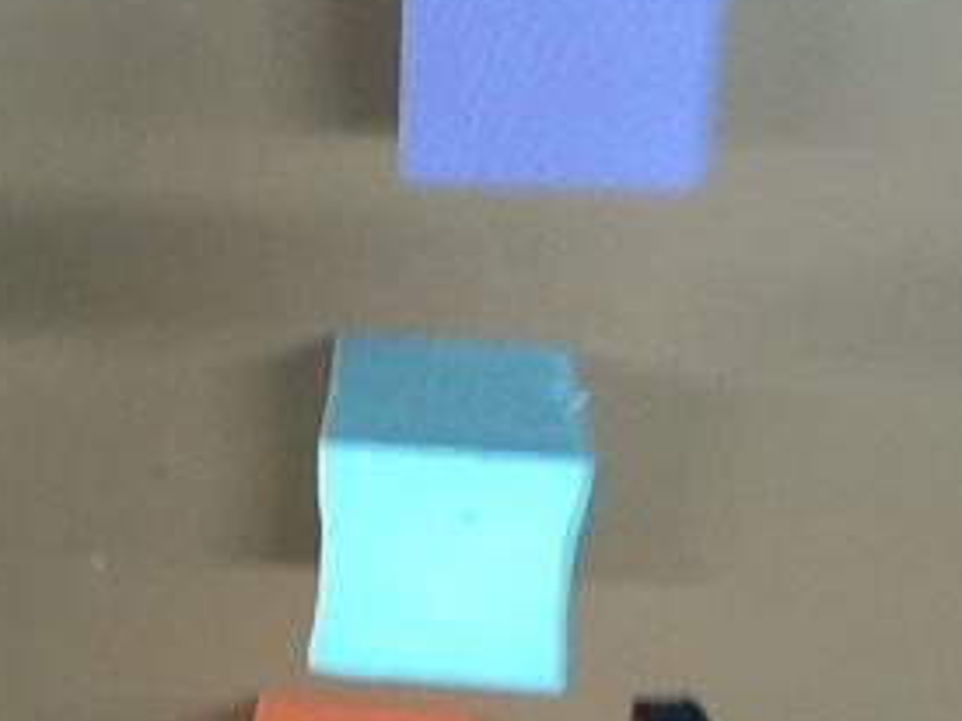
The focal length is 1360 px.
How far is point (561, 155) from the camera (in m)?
0.271
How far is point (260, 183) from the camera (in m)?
0.342
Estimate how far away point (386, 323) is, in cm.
35.4
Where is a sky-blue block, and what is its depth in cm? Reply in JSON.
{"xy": [449, 456], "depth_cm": 30.2}
